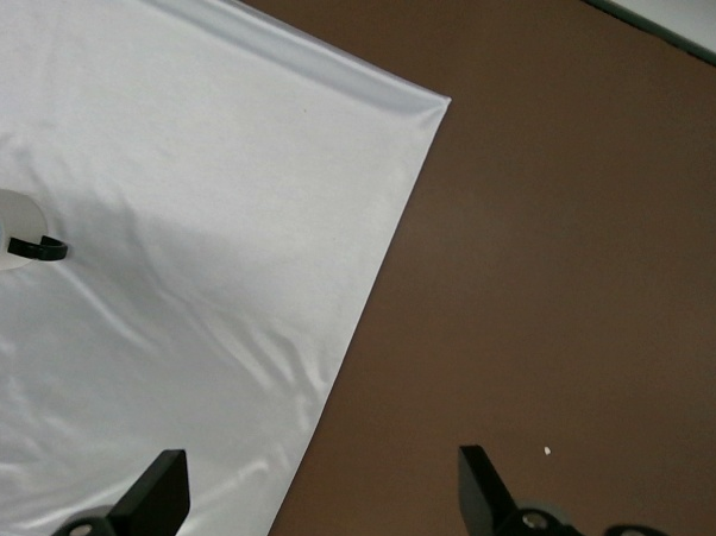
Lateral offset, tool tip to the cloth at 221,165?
Close to 138 millimetres to the left.
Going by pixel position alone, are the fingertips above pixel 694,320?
No.
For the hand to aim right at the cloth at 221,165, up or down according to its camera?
Go up to aim at the cloth at 221,165.
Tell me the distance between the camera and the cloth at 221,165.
It's 527 millimetres away.
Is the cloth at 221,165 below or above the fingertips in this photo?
In the photo, the cloth at 221,165 is above the fingertips.
